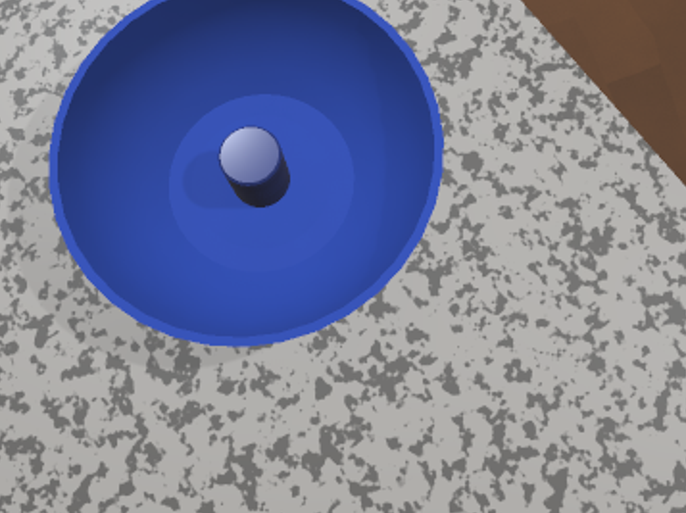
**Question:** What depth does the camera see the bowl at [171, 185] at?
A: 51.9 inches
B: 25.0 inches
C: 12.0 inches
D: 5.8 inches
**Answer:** C: 12.0 inches

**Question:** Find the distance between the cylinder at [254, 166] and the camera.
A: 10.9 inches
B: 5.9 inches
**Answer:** A: 10.9 inches

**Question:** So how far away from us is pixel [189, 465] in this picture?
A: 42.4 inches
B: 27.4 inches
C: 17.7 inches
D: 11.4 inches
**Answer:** D: 11.4 inches

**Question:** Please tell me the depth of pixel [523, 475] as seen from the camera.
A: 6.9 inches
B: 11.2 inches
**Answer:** B: 11.2 inches

